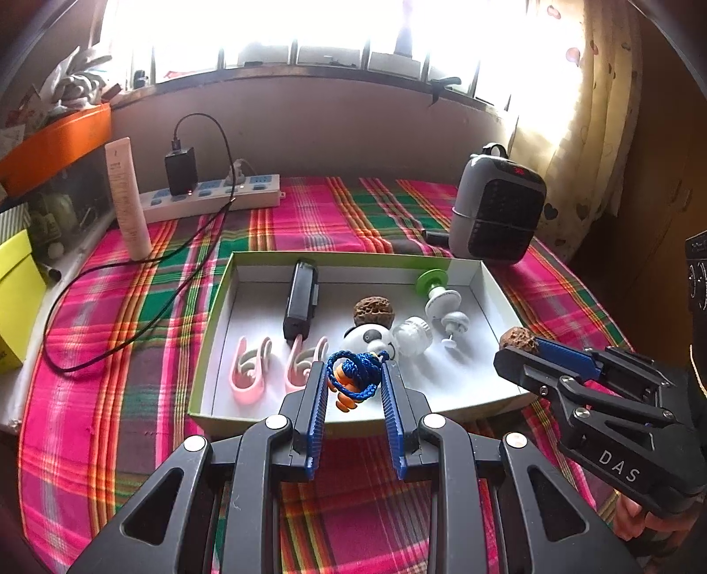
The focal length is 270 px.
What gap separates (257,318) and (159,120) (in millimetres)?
456

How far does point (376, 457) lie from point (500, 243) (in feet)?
0.871

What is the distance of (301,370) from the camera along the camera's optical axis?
6.80 inches

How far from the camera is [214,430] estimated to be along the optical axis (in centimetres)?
13.0

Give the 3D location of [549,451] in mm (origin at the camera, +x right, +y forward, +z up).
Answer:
(155, 148, -120)

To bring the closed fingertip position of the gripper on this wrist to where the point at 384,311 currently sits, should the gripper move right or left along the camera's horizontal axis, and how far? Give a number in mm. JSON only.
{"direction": "right", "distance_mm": 23}

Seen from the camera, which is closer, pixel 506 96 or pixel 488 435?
pixel 488 435

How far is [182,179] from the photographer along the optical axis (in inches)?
12.15

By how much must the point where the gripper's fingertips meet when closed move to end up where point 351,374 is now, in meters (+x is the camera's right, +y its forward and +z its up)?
(-0.001, -0.022, 0.004)

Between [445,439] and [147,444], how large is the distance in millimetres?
181

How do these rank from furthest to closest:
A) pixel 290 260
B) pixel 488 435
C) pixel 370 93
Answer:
pixel 370 93, pixel 290 260, pixel 488 435

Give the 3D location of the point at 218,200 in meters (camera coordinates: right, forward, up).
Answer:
(-0.186, 0.326, 0.137)

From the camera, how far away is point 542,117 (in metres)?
0.454

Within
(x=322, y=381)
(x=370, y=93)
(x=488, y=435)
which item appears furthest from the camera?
(x=370, y=93)

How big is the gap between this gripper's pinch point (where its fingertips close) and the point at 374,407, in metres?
0.057

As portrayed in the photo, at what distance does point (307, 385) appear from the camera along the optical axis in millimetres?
99

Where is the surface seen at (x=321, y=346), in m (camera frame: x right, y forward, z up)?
(-0.022, 0.183, -0.032)

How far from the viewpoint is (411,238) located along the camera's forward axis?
336 millimetres

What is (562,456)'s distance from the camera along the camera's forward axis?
5.65 inches

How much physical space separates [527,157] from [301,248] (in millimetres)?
653

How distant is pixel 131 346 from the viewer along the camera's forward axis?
0.172 meters

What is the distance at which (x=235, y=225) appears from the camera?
314 millimetres

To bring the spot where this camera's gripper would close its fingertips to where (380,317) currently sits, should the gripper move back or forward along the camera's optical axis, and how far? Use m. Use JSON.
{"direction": "forward", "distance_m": 0.069}

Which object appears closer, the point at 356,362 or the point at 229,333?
the point at 356,362

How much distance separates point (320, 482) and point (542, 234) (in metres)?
0.820

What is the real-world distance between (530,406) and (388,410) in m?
0.166

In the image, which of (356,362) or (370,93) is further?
(370,93)
